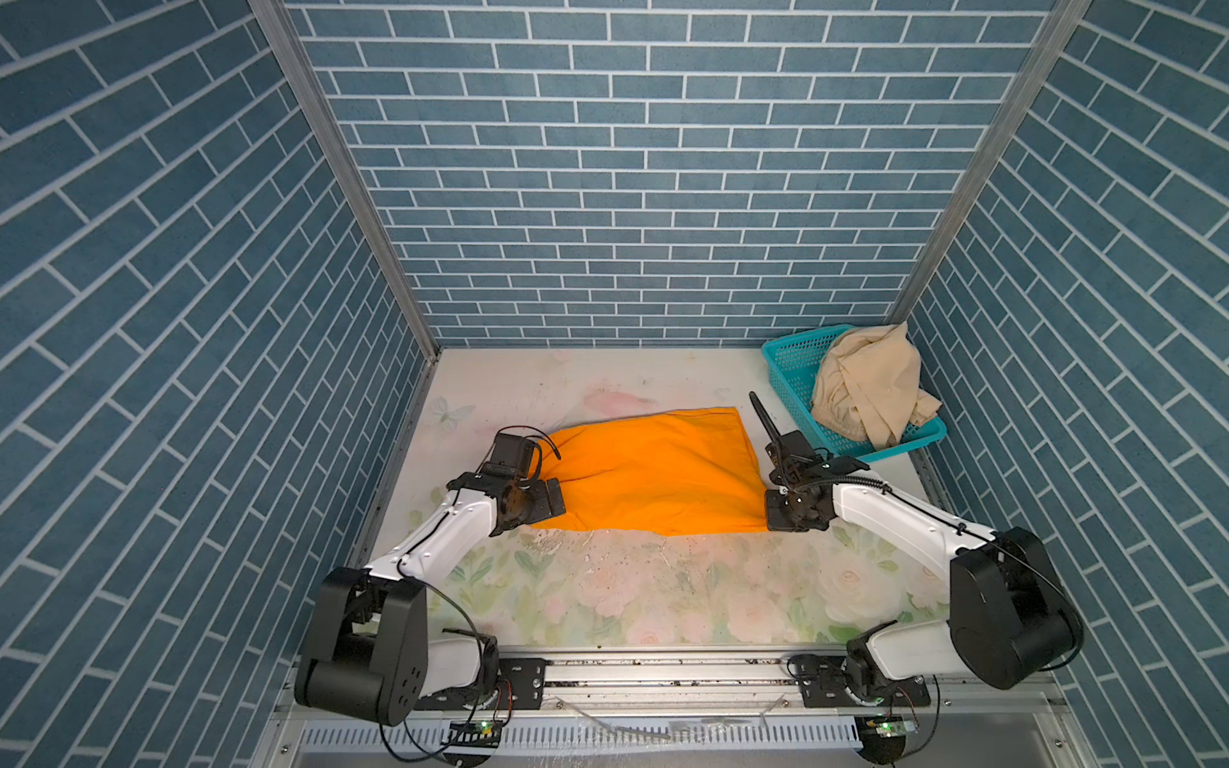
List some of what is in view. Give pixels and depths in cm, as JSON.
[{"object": "beige shorts", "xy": [868, 381], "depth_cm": 102.3}]
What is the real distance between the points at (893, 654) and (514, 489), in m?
0.55
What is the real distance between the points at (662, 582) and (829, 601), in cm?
30.0
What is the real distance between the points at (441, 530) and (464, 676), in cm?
23.4
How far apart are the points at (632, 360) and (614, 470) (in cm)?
35.0
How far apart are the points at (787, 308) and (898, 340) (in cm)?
27.9
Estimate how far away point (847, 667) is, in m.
0.69
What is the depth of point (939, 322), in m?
1.05
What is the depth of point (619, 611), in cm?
82.8
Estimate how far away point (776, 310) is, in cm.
119.1
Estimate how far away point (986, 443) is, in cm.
90.5
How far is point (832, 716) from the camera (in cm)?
72.7
